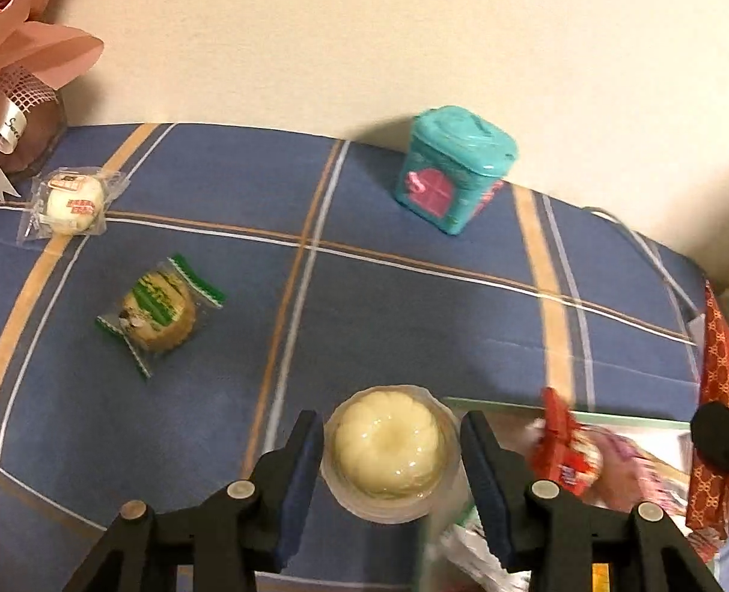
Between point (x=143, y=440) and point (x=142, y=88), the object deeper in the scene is point (x=142, y=88).
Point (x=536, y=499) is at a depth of 6.7 centimeters.
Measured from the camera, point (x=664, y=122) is 28.0 centimeters away.
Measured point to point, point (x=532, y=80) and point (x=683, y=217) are 31.6 centimeters apart.
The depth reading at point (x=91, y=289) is 22.3 centimeters.
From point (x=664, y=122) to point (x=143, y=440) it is 55.8 centimeters.
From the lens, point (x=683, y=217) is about 37.3 centimeters away.
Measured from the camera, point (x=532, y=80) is 29.0 centimeters away.
